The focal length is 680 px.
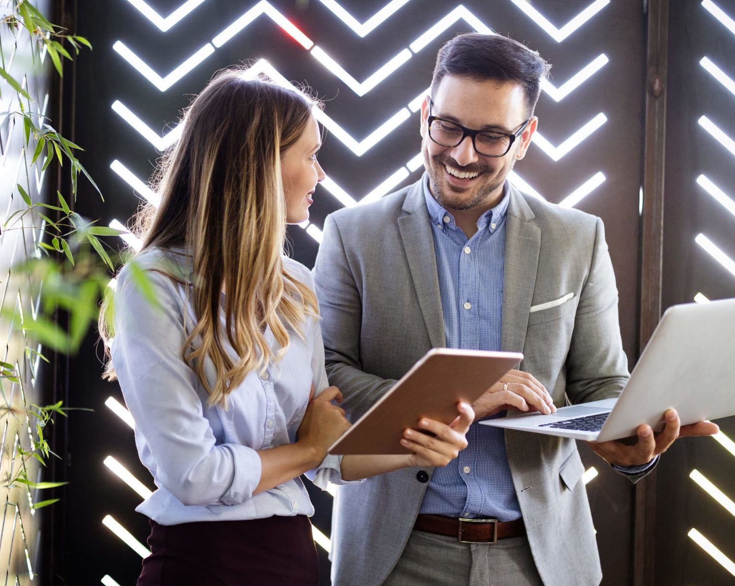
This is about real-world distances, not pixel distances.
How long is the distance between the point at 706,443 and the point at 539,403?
1.34 metres

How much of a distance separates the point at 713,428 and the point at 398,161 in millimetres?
1273

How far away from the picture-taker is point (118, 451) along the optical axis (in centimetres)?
218

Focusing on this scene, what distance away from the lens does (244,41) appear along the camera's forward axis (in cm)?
218

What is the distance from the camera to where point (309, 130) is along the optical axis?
55.1 inches

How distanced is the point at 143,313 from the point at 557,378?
1.06 metres

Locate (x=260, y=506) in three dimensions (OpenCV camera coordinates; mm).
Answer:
(-195, 388, 1234)

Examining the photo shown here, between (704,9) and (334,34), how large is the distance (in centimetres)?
131

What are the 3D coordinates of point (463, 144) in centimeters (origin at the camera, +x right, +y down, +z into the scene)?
(25, -38, 175)

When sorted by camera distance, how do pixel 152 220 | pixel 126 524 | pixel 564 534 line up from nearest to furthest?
1. pixel 152 220
2. pixel 564 534
3. pixel 126 524

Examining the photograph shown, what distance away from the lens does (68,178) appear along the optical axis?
2108mm

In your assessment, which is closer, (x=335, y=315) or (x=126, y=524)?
(x=335, y=315)

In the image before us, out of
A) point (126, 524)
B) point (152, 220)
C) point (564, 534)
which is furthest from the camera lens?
point (126, 524)

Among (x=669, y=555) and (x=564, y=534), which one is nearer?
(x=564, y=534)

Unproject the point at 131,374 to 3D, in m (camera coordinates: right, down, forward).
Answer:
(-0.40, 0.14, 1.14)

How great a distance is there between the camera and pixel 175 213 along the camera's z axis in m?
1.31

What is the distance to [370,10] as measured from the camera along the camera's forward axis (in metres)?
2.24

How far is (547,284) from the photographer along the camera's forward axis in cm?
171

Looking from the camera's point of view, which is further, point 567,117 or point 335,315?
point 567,117

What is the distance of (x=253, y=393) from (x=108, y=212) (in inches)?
46.0

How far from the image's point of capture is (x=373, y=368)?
1724 millimetres

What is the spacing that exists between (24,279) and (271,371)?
69 cm

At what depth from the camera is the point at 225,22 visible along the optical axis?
2168mm
